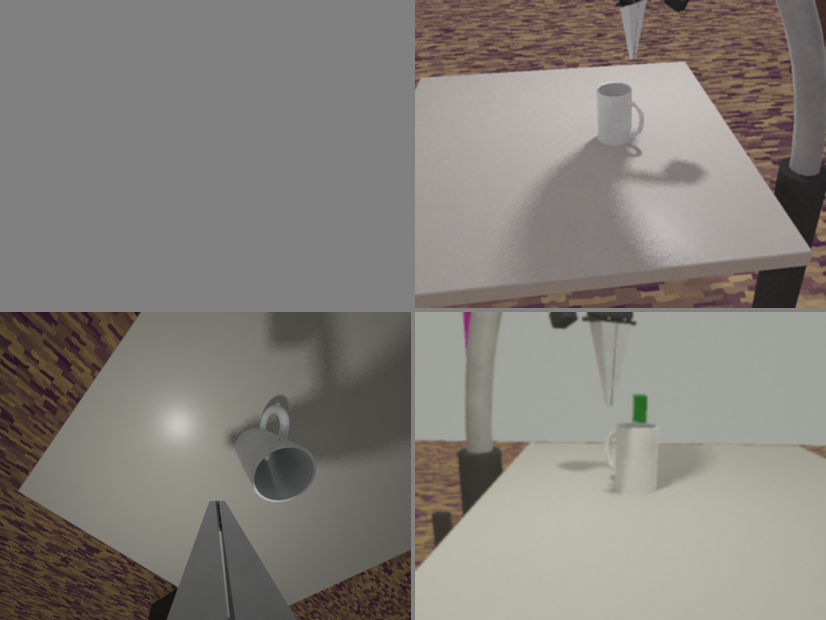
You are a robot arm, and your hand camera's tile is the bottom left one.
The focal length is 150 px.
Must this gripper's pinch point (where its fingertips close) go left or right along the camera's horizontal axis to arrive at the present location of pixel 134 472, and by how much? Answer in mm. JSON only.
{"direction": "left", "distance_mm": 143}

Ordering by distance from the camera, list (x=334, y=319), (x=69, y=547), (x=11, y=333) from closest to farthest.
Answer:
1. (x=334, y=319)
2. (x=11, y=333)
3. (x=69, y=547)

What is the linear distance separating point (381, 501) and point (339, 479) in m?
0.12

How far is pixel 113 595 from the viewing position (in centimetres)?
182.5

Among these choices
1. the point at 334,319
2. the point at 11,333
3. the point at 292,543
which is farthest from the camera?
the point at 11,333

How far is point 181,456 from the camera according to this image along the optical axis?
0.914ft

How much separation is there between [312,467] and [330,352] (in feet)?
0.59

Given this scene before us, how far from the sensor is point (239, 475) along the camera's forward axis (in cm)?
29.4

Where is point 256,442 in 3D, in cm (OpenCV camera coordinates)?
(6.5, -3.0, 19.7)

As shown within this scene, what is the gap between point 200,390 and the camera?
9.34 inches

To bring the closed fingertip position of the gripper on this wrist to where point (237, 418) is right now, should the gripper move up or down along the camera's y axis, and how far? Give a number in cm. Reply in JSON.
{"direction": "up", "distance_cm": 11.0}

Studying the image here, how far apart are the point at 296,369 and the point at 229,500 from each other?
244 mm

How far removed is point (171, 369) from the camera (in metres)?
0.23

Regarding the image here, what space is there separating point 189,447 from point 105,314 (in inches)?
43.35

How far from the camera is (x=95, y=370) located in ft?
3.08

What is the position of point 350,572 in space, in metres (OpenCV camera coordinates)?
(0.381, 0.280, 0.406)

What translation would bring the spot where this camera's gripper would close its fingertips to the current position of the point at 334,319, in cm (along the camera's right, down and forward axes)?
(16.1, -22.7, 6.7)

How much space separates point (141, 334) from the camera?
8.28 inches

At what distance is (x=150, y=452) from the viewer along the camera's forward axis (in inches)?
10.82

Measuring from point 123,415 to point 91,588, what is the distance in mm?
2417

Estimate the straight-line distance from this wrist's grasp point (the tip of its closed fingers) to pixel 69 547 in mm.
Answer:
2068

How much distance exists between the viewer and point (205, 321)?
20.5 cm

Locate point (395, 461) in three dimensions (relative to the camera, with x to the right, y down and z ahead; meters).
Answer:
(0.350, -0.008, 0.285)

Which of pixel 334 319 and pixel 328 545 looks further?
pixel 328 545

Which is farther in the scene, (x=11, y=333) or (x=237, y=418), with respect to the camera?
(x=11, y=333)

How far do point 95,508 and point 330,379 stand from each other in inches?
18.84

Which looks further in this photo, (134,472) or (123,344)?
(134,472)
